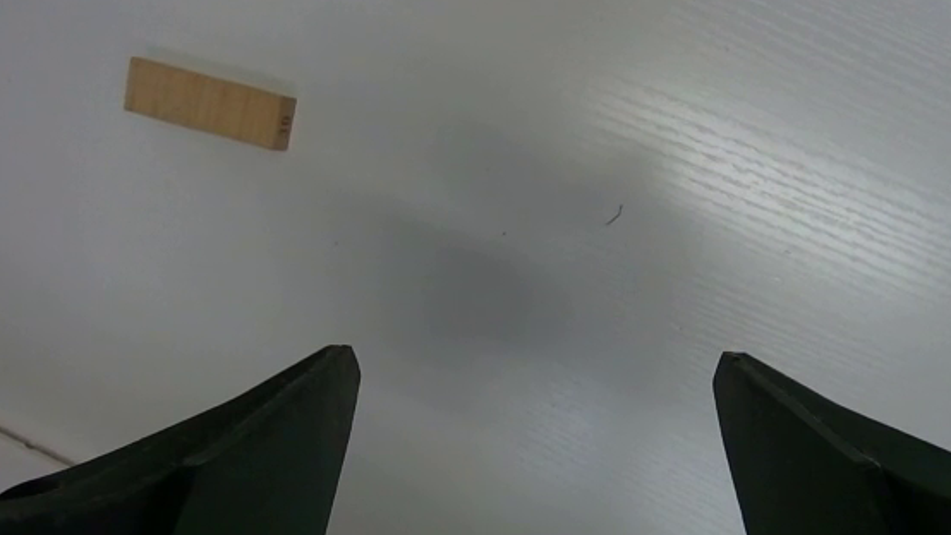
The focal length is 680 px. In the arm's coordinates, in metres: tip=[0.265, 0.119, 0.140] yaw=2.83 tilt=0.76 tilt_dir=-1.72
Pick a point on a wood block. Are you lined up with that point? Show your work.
Wood block: pixel (174, 95)
Spot straight below the gripper: (586, 280)
Error right in the picture: about -0.184 m
Error up in the picture: about 0.083 m
Picture right, in the arm's axes = (cos(yaw), sin(yaw)) = (cos(2.83), sin(2.83)) = (-0.952, 0.307)
Picture up, in the arm's axes = (-sin(yaw), cos(yaw)) = (-0.307, -0.952)
Move = error right * picture right + error up * picture up = -0.184 * (-0.952, 0.307) + 0.083 * (-0.307, -0.952) = (0.150, -0.136) m
Target = tip + move = (0.265, 0.119) + (0.150, -0.136) = (0.415, -0.017) m
Distance to move = sqrt(0.150^2 + (-0.136)^2) = 0.202 m
Lined up (within 0.02 m)? 0.202 >= 0.02, so no
